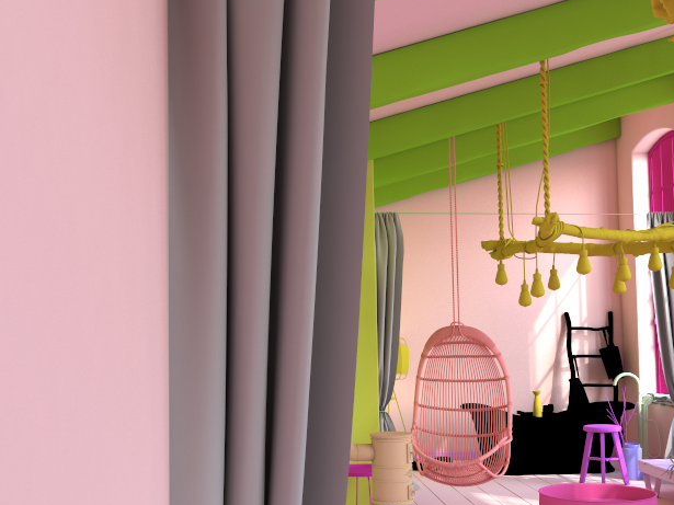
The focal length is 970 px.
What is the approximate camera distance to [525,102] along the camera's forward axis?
306 inches

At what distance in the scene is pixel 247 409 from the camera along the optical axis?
5.49 feet

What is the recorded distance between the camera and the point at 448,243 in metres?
11.9

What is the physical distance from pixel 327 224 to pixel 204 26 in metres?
0.42

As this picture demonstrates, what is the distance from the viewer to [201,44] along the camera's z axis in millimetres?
1758

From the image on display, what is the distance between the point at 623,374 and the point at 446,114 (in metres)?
4.72

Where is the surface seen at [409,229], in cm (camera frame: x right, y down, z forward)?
(87, -27, 1190)

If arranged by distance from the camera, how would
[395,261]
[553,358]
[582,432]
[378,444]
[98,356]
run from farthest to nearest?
[553,358]
[582,432]
[395,261]
[378,444]
[98,356]

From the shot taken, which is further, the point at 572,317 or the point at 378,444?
the point at 572,317

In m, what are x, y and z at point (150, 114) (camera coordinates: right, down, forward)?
(-0.28, -0.21, 1.47)

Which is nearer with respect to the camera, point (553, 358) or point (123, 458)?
point (123, 458)

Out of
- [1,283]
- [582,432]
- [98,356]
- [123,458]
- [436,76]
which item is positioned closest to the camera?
[1,283]

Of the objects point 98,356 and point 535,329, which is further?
point 535,329

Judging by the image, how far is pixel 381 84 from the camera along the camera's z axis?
5.62 m

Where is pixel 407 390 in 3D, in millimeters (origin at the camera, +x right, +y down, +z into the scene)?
(839, 1664, 11736)

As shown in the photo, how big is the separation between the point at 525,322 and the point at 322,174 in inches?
409

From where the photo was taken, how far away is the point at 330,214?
5.95ft

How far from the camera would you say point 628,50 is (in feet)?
25.8

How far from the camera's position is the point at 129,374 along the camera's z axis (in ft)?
3.83

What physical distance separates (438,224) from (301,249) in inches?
406

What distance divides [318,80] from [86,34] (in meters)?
0.83

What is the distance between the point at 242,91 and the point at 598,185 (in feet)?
35.8

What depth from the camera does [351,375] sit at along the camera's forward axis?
174 cm
